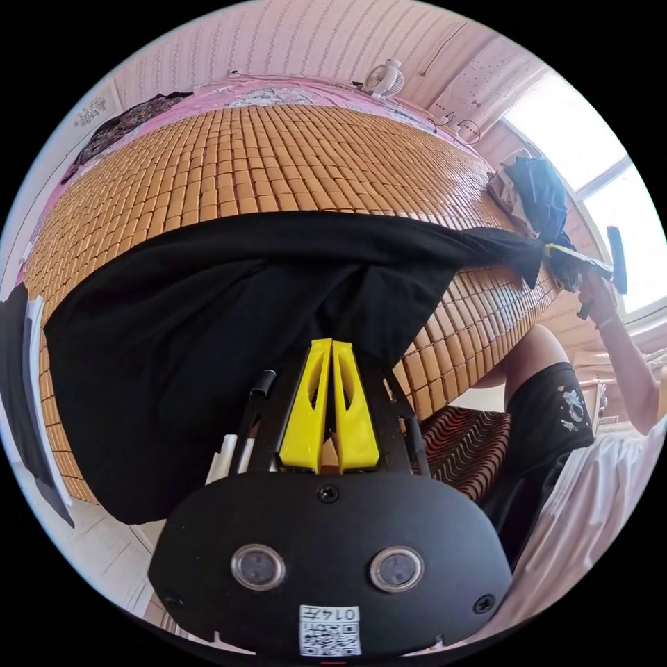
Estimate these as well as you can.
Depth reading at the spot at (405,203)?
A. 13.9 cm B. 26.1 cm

B. 26.1 cm

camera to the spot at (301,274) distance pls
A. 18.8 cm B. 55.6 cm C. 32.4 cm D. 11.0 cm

A. 18.8 cm

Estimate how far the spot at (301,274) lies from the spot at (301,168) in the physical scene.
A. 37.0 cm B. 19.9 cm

B. 19.9 cm

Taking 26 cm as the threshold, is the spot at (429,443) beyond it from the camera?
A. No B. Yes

B. Yes

